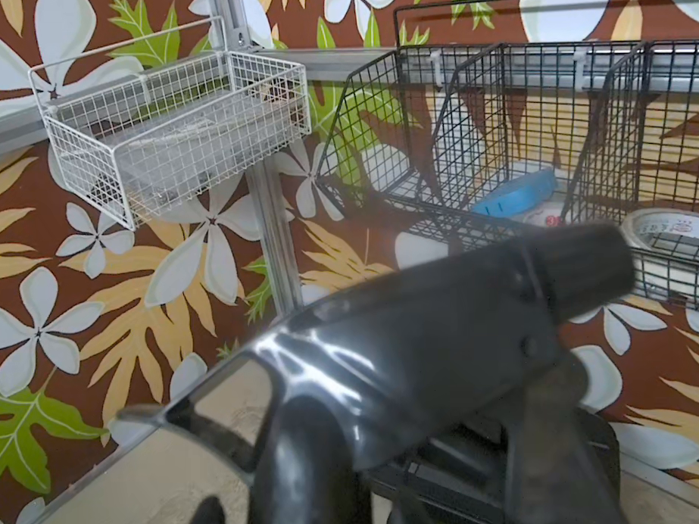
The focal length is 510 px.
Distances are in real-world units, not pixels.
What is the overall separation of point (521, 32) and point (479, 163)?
0.127 meters

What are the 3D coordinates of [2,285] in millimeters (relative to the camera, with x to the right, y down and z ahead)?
(-395, 25, 544)

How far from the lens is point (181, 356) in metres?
0.767

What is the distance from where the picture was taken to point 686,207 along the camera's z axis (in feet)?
1.469

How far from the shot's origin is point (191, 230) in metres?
0.728

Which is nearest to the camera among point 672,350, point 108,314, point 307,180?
point 672,350

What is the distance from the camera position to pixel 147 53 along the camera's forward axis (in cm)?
60.9

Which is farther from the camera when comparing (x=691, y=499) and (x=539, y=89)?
(x=691, y=499)

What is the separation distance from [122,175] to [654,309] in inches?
20.21

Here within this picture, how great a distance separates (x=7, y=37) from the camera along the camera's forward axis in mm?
487

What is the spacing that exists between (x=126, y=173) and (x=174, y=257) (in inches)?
10.81

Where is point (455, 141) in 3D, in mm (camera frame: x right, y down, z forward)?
(109, -120, 549)

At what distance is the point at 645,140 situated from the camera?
1.445 feet

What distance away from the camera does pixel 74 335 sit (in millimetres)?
626

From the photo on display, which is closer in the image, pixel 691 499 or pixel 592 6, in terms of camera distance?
pixel 592 6

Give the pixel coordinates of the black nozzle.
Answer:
(404, 363)

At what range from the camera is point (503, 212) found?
0.428m

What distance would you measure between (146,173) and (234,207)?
1.036ft
